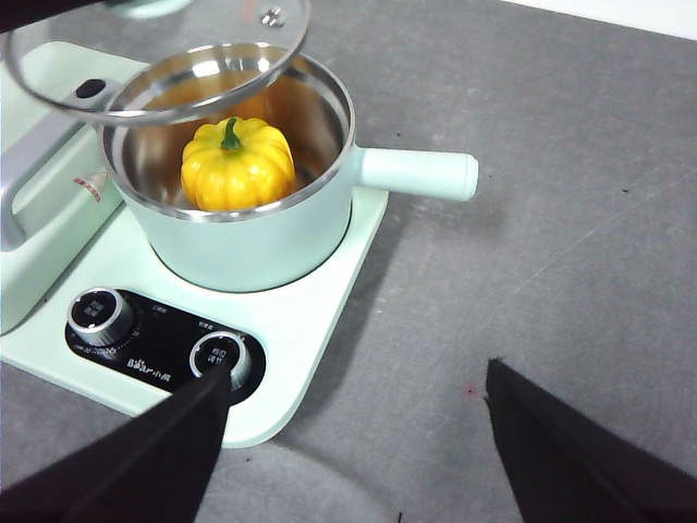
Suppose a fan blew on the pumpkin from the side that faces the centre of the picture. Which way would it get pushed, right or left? left
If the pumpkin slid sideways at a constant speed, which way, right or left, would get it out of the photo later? right
